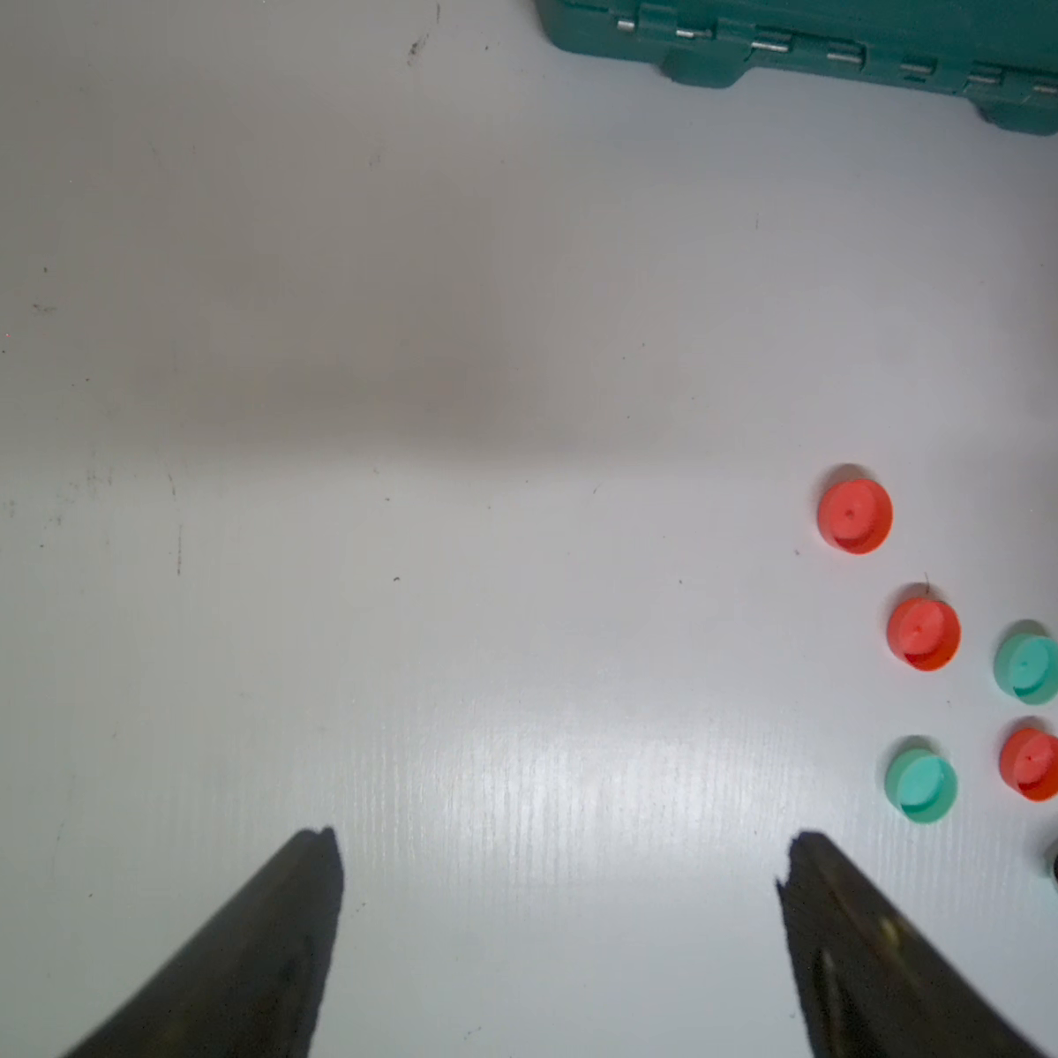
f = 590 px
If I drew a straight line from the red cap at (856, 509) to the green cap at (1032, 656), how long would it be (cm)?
about 9.9 cm
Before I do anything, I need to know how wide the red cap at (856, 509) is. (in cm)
about 2.9 cm
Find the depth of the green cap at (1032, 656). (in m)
about 0.241 m
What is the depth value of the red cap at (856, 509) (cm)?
about 22.4 cm
